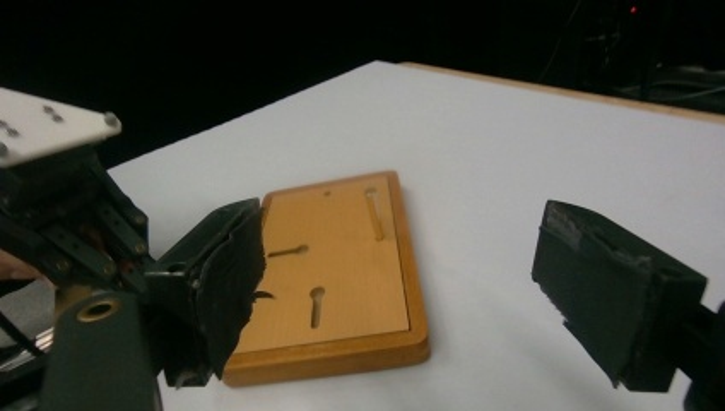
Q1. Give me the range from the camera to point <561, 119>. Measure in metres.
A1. It's roughly 0.386 m from the lens.

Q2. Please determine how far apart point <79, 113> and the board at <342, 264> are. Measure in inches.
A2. About 6.8 in, straight-line.

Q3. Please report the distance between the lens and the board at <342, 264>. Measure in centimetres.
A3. I'd estimate 24.5 cm.

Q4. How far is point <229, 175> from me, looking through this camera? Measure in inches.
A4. The depth is 16.8 in.

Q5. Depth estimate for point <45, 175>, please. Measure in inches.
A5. It's roughly 8.3 in from the lens.

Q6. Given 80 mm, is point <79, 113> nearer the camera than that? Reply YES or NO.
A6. NO

